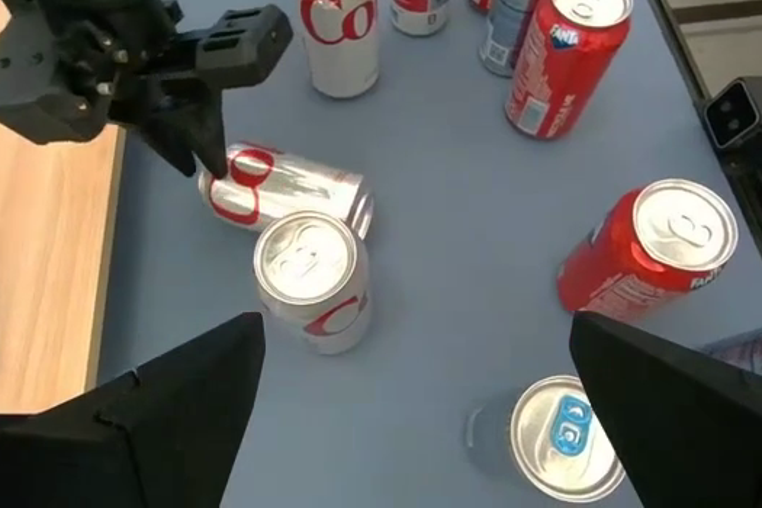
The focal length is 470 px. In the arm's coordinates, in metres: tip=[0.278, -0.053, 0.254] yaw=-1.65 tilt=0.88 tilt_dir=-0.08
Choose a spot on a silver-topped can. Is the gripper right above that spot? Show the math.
Silver-topped can: at (536, 437)
Going straight down, the gripper lands at: (391, 457)
Gap right in the picture ≈ 0.055 m
Gap up in the picture ≈ -0.009 m (as if seen from straight overhead; perspective puts the point's pixel above the landing spot)
Picture right, in the arm's axes = (cos(yaw), sin(yaw)) = (cos(-1.65), sin(-1.65)) = (-0.079, -0.997)
Picture up, in the arm's axes = (-sin(yaw), cos(yaw)) = (0.997, -0.079)
Move = gap right * picture right + gap up * picture up = 0.055 * (-0.079, -0.997) + (-0.009) * (0.997, -0.079) = (-0.013, -0.054) m
Goal = tip + move = (0.278, -0.053) + (-0.013, -0.054) = (0.265, -0.107) m
Length of the move = sqrt((-0.013)^2 + (-0.054)^2) = 0.056 m
Lined up (within 0.02 m)? 0.056 >= 0.02, so no
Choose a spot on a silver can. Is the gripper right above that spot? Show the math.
Silver can: at (277, 183)
Going straight down, the gripper lands at: (391, 457)
Gap right in the picture ≈ -0.081 m
Gap up in the picture ≈ 0.173 m
Picture right, in the arm's axes = (cos(yaw), sin(yaw)) = (cos(-1.65), sin(-1.65)) = (-0.079, -0.997)
Picture up, in the arm's axes = (-sin(yaw), cos(yaw)) = (0.997, -0.079)
Move = gap right * picture right + gap up * picture up = -0.081 * (-0.079, -0.997) + 0.173 * (0.997, -0.079) = (0.179, 0.067) m
Goal = tip + move = (0.278, -0.053) + (0.179, 0.067) = (0.457, 0.014) m
Length of the move = sqrt(0.179^2 + 0.067^2) = 0.191 m
Lined up (within 0.02 m)? 0.191 >= 0.02, so no
